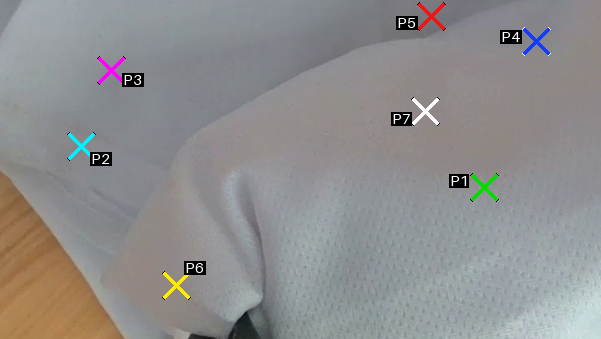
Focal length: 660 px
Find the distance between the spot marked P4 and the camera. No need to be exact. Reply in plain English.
Roughly 0.13 meters.
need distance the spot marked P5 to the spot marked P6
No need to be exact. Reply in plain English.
0.14 meters or so.
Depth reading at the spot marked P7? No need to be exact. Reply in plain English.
Approximately 0.13 meters.
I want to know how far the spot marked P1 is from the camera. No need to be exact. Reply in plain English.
It's about 0.12 meters away.
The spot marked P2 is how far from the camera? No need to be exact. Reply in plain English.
The camera is 0.20 meters from the spot marked P2.
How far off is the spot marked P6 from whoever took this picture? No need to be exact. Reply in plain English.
The depth is 0.12 meters.
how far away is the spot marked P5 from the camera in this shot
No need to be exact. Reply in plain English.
Its depth is about 0.22 meters.
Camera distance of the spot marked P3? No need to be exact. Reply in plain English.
It's 0.19 meters away.
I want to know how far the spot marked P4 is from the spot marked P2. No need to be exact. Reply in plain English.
It's about 0.13 meters.
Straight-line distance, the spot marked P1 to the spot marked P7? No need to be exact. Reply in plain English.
Estimated: 0.02 meters.
